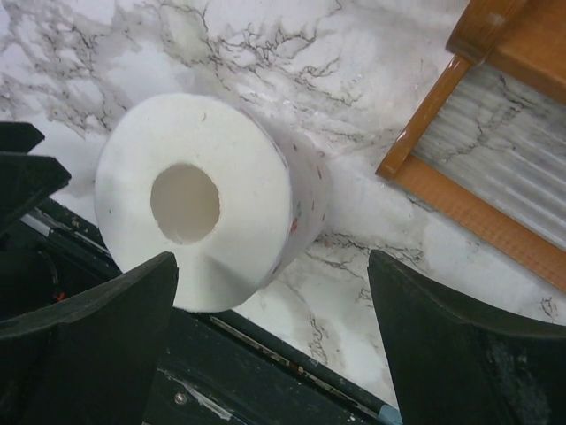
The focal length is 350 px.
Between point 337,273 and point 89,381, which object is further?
point 337,273

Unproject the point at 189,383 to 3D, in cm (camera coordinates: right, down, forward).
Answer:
(-8.7, 15.5, 31.5)

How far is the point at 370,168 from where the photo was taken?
0.833ft

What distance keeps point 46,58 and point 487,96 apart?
14.98 inches

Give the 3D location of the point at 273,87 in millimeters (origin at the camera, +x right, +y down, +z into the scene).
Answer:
(-9, -98, 268)

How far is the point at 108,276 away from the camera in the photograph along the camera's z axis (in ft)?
1.081

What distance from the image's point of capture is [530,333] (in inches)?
2.41

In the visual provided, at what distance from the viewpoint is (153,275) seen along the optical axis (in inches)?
4.78

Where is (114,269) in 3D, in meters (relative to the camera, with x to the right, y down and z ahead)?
(-0.164, 0.053, 0.330)

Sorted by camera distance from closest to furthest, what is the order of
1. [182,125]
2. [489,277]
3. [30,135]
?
[182,125] → [30,135] → [489,277]

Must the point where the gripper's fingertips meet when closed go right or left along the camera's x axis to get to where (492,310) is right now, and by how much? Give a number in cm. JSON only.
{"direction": "right", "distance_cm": 5.6}

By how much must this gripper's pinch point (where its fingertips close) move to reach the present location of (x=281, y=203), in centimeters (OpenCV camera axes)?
(0.4, -2.5, 0.7)

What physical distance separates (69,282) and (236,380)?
0.623ft

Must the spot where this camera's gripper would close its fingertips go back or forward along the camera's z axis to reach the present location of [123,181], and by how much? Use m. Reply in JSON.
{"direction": "forward", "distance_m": 0.029}

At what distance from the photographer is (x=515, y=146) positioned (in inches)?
8.89

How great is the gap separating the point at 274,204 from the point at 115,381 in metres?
0.090

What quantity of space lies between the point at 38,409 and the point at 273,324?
229 millimetres

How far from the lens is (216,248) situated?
167mm

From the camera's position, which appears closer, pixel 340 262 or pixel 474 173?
pixel 474 173

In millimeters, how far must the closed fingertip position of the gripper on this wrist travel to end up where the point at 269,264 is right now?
12

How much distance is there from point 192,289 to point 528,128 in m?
0.230

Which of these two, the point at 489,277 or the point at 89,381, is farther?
the point at 489,277

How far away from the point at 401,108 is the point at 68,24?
1.006 feet

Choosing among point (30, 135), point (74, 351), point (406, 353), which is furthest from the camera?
point (30, 135)

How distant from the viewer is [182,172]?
0.172 metres

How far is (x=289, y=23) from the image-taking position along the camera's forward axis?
260mm

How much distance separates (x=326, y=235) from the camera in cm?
26.8
